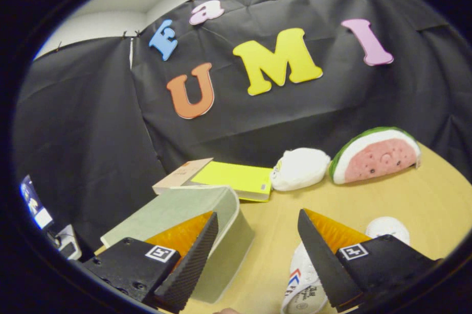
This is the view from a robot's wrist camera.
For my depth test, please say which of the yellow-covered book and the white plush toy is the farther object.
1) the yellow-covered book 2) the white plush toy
1) the yellow-covered book

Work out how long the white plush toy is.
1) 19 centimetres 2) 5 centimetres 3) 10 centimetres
1) 19 centimetres

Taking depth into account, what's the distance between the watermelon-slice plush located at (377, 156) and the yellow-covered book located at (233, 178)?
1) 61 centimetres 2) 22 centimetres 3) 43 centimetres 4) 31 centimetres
3) 43 centimetres

